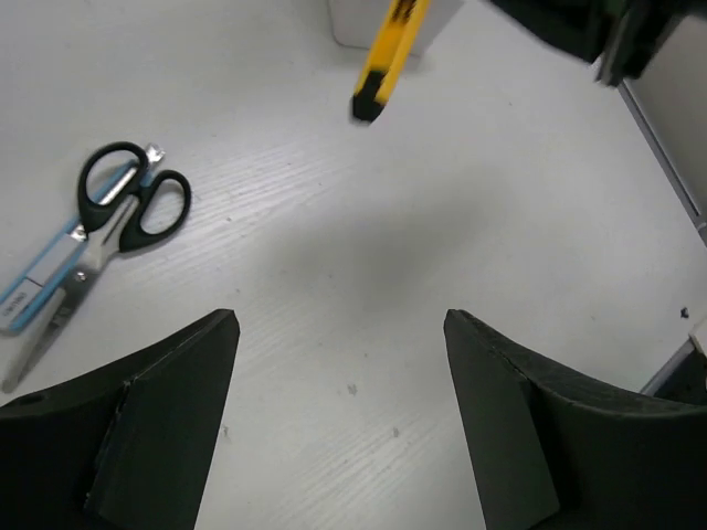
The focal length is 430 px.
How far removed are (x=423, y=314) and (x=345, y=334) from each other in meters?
0.068

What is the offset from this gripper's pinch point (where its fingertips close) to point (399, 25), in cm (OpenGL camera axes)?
(2.3, 11.3, -1.9)

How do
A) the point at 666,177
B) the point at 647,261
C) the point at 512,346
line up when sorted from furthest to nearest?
the point at 666,177, the point at 647,261, the point at 512,346

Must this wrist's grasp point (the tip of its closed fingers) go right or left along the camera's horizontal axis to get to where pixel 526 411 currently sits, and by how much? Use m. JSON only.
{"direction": "right", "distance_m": 0.037}

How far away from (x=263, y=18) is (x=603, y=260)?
389 millimetres

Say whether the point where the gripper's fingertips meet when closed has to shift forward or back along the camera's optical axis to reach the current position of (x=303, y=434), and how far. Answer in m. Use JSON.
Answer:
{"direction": "forward", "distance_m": 0.138}

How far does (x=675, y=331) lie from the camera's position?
451 millimetres

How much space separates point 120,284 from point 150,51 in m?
0.170

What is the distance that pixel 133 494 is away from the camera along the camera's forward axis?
0.264 ft

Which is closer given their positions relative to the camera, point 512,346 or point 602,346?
point 512,346

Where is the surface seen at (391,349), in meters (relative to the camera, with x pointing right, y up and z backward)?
(0.026, -0.059, -0.325)

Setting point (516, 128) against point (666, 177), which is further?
point (666, 177)

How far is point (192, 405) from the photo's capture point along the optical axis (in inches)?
4.26

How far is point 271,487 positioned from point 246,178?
0.210m

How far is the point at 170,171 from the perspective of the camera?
0.280m

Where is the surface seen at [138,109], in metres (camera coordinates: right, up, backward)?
(-0.149, 0.111, -0.294)

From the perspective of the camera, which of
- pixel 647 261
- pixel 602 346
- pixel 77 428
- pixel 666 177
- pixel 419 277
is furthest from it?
pixel 666 177

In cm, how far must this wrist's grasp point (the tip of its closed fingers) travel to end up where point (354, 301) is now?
17.3

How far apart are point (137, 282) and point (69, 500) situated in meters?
0.227

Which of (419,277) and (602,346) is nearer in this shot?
(419,277)

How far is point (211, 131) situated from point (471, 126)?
0.236 m

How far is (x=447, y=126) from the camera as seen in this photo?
39.6cm

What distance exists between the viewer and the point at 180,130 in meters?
0.302

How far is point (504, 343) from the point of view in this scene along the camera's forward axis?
107 mm

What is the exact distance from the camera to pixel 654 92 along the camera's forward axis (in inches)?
21.32

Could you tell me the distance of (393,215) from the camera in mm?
352

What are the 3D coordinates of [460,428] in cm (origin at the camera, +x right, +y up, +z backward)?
(8.0, -12.1, -33.1)
